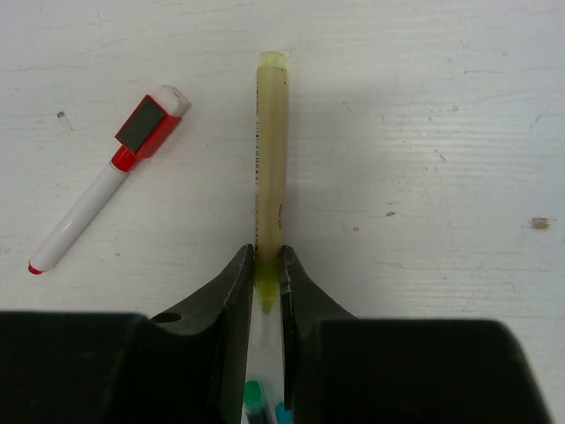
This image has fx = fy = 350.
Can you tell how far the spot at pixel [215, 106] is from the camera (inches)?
Around 5.6 in.
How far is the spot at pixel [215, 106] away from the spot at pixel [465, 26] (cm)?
Somewhere around 9.8 cm.
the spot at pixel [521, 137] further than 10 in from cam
nope
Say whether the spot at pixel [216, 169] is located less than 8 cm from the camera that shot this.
nope
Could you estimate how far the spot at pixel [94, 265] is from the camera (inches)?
Depth: 6.5 in.
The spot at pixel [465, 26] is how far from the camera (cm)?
12.3 cm, roughly.
